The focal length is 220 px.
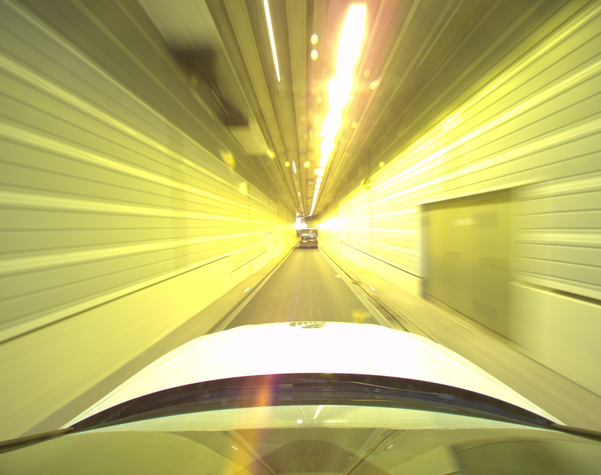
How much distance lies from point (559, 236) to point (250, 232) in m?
8.18

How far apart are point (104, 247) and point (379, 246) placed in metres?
7.39

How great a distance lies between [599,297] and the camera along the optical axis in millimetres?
2001

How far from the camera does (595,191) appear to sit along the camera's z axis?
203cm

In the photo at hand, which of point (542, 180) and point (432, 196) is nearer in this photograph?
point (542, 180)

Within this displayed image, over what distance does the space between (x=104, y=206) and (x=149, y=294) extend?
132 centimetres

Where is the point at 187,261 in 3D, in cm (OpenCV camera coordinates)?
(-222, 48, 425)

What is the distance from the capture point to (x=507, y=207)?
118 inches

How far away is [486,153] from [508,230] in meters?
1.11

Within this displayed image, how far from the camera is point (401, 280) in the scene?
6285mm

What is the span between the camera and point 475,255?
363 cm

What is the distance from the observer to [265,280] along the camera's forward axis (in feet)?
26.3

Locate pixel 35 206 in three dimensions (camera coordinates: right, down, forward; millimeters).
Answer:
(-2261, -244, 1887)

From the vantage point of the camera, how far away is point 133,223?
115 inches

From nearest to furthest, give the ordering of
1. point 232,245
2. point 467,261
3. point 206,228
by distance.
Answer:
1. point 467,261
2. point 206,228
3. point 232,245

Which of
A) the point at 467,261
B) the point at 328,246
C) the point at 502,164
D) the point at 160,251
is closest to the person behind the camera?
the point at 502,164

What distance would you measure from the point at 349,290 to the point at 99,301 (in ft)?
17.6

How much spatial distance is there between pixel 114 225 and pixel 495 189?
489 cm

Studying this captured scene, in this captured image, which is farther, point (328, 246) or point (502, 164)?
point (328, 246)

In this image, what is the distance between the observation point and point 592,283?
6.73 feet

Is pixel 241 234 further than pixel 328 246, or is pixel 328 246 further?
pixel 328 246

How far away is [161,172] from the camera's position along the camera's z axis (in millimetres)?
3573

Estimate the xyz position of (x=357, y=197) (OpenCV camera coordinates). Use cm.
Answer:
(262, -190, 1113)
